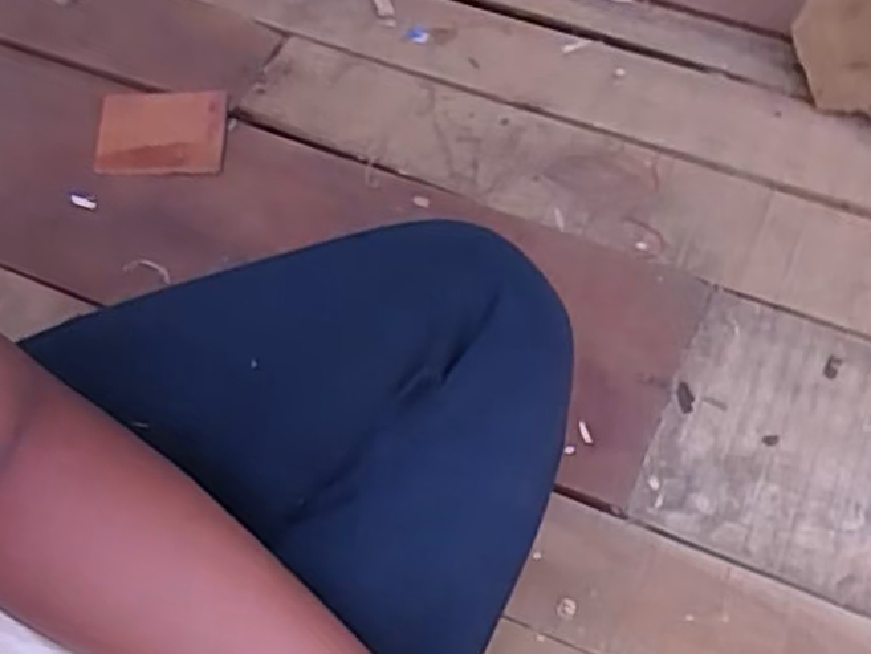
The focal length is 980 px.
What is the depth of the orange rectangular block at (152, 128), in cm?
80.9
